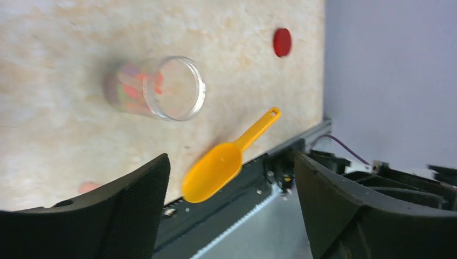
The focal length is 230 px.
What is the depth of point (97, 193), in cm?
8.4
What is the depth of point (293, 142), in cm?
64.4
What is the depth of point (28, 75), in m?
0.227
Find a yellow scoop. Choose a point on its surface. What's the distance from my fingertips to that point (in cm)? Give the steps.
Where the fingertips would meet: pixel (232, 159), depth: about 14.9 cm
Yellow scoop: pixel (216, 169), depth: about 39.0 cm
Forward = object depth - fingertip depth = 39.0 - 14.9 = 24.1 cm
Right of the fingertips: about -2.7 cm
Down from the fingertips: about 4.8 cm
Straight-line distance = sqrt(forward^2 + right^2 + down^2) = sqrt(24.1^2 + (-2.7)^2 + 4.8^2) = 24.7 cm
